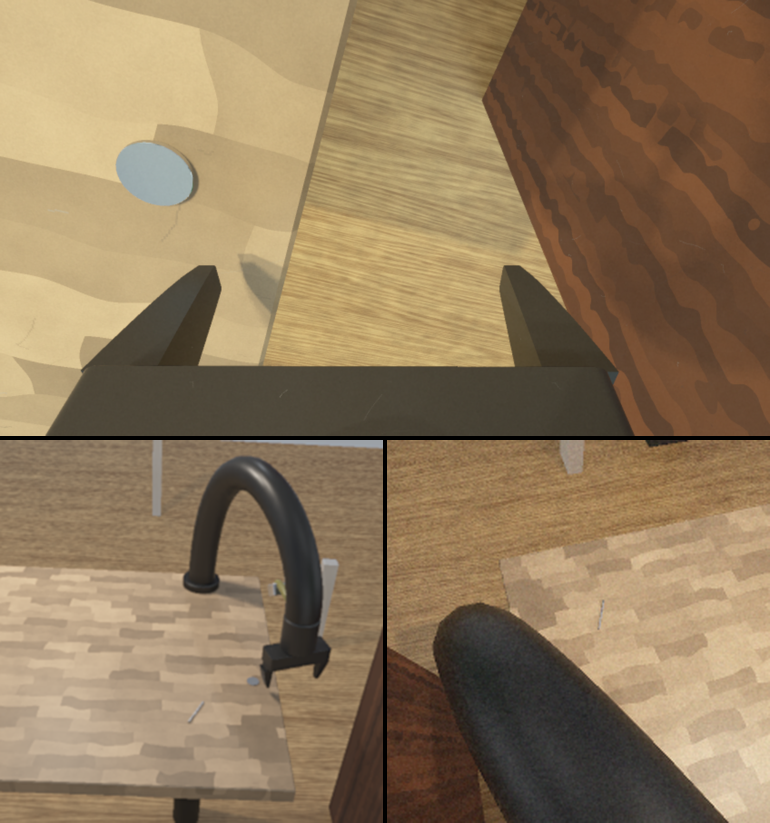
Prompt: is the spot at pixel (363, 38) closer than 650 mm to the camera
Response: No.

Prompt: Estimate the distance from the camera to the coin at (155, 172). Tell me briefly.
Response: Somewhere near 154 mm.

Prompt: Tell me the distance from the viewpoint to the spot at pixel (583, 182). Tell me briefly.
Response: Around 636 mm.

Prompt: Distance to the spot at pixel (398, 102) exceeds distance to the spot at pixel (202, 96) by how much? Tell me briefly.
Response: That's about 979 mm.

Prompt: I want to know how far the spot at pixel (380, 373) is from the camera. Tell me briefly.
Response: That's 106 mm.

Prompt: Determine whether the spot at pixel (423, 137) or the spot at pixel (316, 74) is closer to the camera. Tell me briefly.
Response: I'd say the spot at pixel (316, 74).

